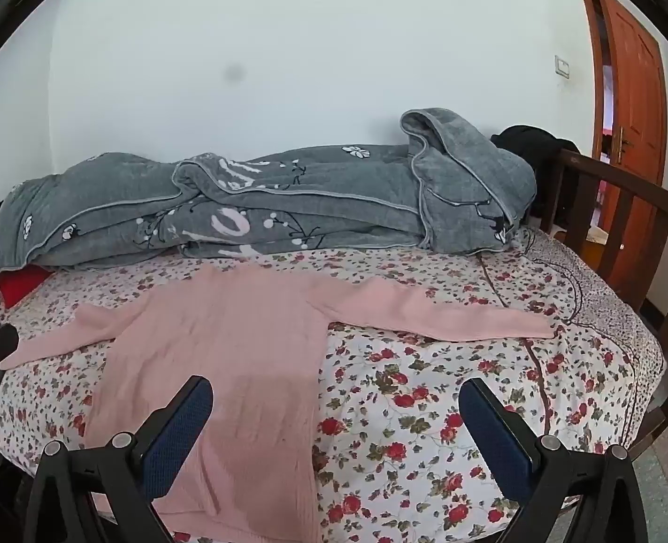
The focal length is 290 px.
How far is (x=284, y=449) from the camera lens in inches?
9.74

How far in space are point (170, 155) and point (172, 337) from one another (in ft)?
2.539

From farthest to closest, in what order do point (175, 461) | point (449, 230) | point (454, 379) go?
point (449, 230) → point (454, 379) → point (175, 461)

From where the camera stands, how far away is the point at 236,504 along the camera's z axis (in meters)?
0.200

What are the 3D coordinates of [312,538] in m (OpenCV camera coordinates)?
(-0.020, 0.232, 0.173)

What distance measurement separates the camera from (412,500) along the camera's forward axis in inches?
8.25

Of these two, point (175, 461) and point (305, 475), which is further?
point (305, 475)

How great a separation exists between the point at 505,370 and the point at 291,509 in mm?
293

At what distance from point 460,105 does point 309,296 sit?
0.870 metres

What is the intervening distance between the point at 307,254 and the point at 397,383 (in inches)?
16.04

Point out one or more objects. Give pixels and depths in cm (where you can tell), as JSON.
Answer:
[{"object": "wooden door", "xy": [631, 108]}, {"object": "sheet", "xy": [425, 427], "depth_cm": 26.0}]

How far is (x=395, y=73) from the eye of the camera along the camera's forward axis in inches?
31.03

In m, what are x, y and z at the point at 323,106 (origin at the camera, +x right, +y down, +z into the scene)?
(-0.036, -0.541, 0.838)

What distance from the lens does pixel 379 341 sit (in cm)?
36.6

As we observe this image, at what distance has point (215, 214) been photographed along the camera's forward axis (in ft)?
2.089

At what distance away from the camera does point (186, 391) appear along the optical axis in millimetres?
89

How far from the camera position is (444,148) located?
63.0cm

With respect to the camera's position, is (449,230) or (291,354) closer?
(291,354)
